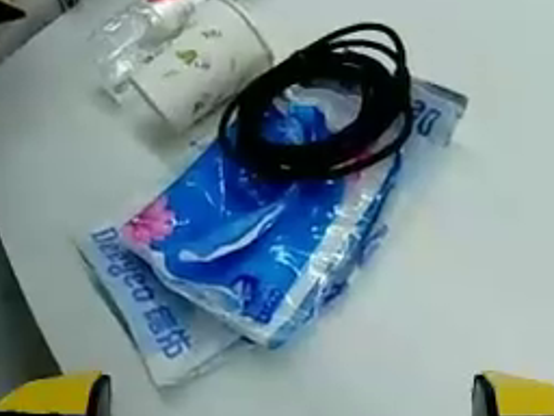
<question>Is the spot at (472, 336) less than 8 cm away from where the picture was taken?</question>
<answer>No</answer>
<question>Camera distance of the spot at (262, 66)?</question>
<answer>Around 28.9 cm</answer>
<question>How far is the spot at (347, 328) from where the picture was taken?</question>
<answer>Around 20.5 cm</answer>
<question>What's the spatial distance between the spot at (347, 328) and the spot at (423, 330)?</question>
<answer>Around 3.5 cm</answer>
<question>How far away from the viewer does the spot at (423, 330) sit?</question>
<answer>Around 19.4 cm</answer>
